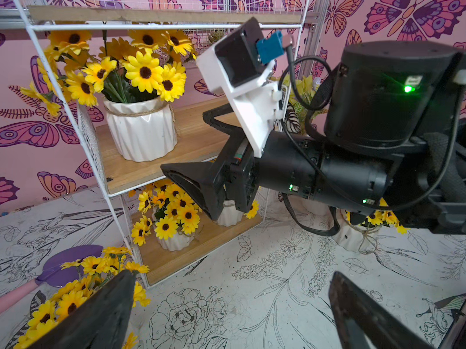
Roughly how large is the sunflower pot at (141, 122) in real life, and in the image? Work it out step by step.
Actual span ~ 7.7 cm
Edge pixels: (137, 102), (145, 161)
Span in the image = sqrt((145 - 137)**2 + (161 - 102)**2) = 60 px
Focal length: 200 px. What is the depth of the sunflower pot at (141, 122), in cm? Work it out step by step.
Distance = focal length * actual span / span in the image = 200 * 7.7 / 60 = 25.7 cm
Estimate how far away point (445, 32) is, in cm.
49.9
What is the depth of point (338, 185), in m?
0.166
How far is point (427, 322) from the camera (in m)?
0.363
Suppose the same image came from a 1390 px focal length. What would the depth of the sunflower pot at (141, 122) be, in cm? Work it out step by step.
Distance = focal length * actual span / span in the image = 1390 * 7.7 / 60 = 178.4 cm
